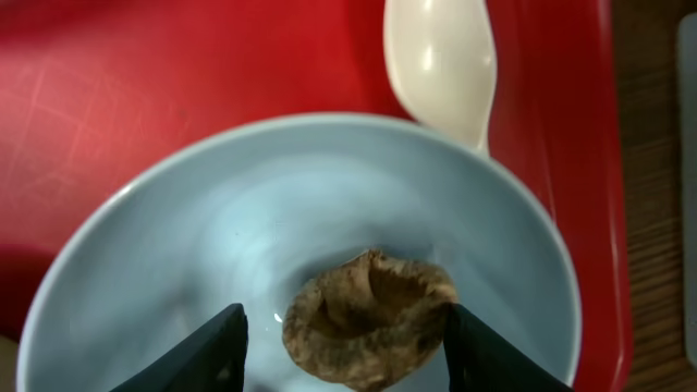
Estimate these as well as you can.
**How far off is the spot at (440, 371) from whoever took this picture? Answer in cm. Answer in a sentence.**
The distance between the lens and the spot at (440, 371) is 12.2 cm.

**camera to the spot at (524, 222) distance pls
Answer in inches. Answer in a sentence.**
Measured from the camera, the spot at (524, 222) is 3.1 in away.

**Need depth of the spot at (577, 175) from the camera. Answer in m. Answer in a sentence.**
The spot at (577, 175) has a depth from the camera of 0.125 m.

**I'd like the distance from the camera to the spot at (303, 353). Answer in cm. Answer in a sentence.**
From the viewpoint of this photo, the spot at (303, 353) is 9.6 cm away.

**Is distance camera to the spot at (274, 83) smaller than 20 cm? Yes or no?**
Yes

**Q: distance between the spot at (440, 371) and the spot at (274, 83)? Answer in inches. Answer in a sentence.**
From the spot at (440, 371) to the spot at (274, 83) it is 4.3 in.

